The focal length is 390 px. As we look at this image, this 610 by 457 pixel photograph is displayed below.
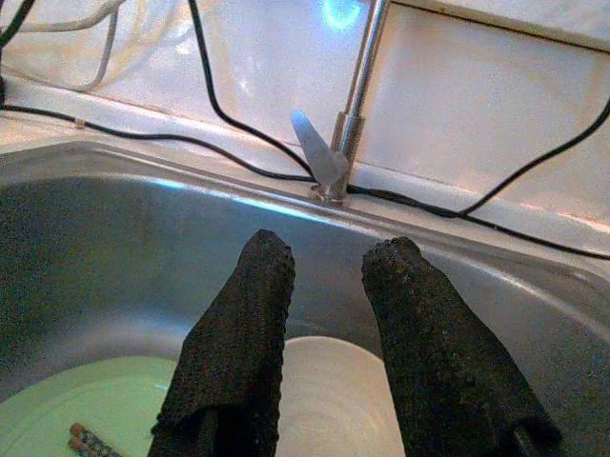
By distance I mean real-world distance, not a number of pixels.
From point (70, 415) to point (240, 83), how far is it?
0.340 m

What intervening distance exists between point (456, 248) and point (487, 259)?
2.8 centimetres

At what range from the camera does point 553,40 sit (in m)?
0.356

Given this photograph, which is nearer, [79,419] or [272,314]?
[272,314]

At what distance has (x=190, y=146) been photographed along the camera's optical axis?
0.431 metres

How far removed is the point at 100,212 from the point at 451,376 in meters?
0.340

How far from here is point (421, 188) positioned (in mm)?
416

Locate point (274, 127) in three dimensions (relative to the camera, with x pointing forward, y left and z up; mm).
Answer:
(426, 33, 107)

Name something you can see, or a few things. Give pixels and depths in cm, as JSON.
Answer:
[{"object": "small white ceramic dish", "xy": [329, 399], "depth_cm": 30.8}]

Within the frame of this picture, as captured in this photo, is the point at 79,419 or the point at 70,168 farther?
the point at 70,168

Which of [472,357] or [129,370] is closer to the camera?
[472,357]

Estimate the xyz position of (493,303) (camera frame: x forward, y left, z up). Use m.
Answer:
(0.325, -0.162, -0.069)

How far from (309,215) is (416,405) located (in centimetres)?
28.5

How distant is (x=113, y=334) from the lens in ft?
1.182

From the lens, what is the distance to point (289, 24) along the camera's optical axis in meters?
0.386

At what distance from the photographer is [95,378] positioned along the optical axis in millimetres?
322

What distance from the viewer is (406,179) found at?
41.8cm

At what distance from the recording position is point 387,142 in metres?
0.415
